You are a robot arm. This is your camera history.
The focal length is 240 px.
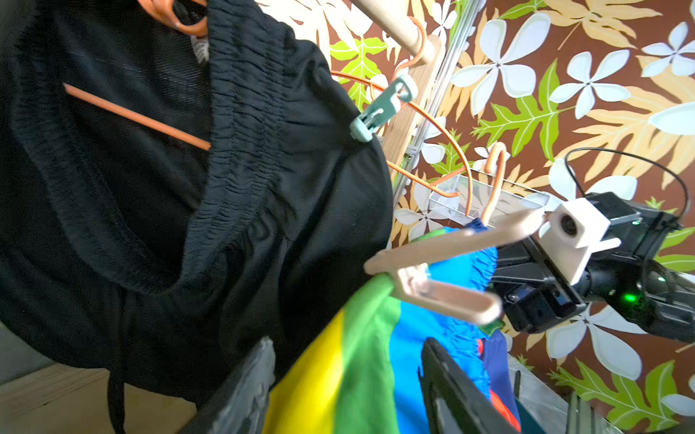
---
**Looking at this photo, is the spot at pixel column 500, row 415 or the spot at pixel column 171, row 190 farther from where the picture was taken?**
As for the spot at pixel column 500, row 415 and the spot at pixel column 171, row 190, the farther away is the spot at pixel column 171, row 190.

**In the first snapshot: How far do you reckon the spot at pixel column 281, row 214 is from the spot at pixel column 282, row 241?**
The distance separating the spot at pixel column 281, row 214 and the spot at pixel column 282, row 241 is roughly 20 mm.

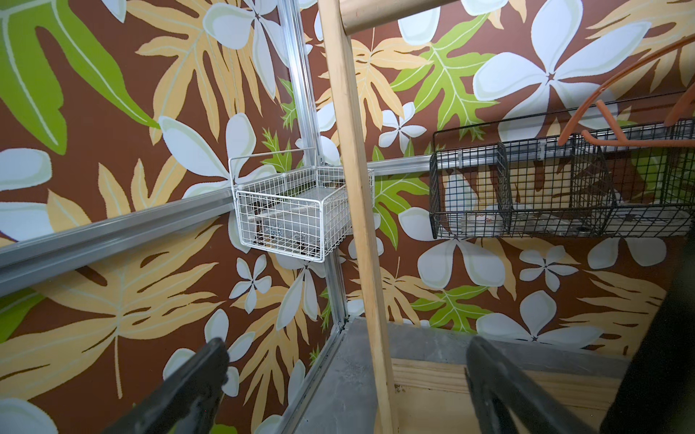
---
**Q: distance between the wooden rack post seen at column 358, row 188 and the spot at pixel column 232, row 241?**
As the crow flies, the wooden rack post seen at column 358, row 188 to the spot at pixel column 232, row 241 is 256 mm.

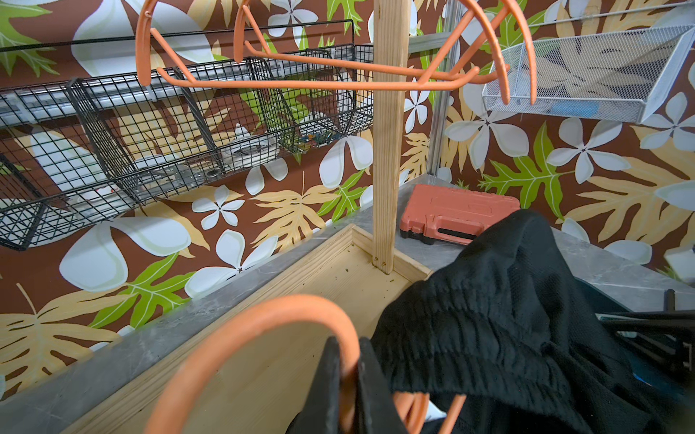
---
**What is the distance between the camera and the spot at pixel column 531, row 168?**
From the lens, the spot at pixel column 531, row 168 is about 666 mm away.

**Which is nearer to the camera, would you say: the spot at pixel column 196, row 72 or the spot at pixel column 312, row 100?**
Between the spot at pixel column 196, row 72 and the spot at pixel column 312, row 100, the one closer to the camera is the spot at pixel column 196, row 72.

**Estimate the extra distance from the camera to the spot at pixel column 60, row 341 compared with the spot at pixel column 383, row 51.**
Relative to the spot at pixel column 383, row 51, the spot at pixel column 60, row 341 is further back by 118 mm.

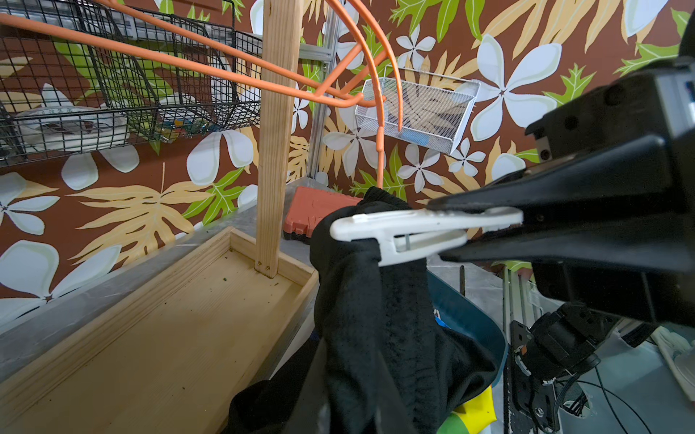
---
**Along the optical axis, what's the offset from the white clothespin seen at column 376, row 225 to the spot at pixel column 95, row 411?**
Subtracting the depth of the white clothespin seen at column 376, row 225 from that of the spot at pixel column 95, row 411 gives 202 mm.

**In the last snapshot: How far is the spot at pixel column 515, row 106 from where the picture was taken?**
The distance between the lens and the spot at pixel column 515, row 106 is 584 mm.

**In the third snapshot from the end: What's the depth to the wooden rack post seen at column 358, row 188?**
Measured from the camera, the wooden rack post seen at column 358, row 188 is 251 mm away.

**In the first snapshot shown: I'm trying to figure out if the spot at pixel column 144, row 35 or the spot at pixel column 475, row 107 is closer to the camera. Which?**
From the camera's viewpoint, the closer of the spot at pixel column 144, row 35 and the spot at pixel column 475, row 107 is the spot at pixel column 144, row 35.

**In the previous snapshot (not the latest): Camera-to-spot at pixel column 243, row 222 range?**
The camera is separated from the spot at pixel column 243, row 222 by 563 mm.

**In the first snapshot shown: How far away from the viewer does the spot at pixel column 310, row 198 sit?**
Measured from the camera, the spot at pixel column 310, row 198 is 182 mm away.

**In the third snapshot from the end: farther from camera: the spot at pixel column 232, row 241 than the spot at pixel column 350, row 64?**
Yep.

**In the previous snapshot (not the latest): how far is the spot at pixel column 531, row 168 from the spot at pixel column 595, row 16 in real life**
The spot at pixel column 531, row 168 lies at a distance from the spot at pixel column 595, row 16 of about 311 mm.

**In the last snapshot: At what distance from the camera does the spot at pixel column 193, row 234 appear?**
The distance from the camera to the spot at pixel column 193, row 234 comes out to 596 mm.

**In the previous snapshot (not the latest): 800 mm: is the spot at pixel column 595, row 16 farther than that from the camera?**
Nope.

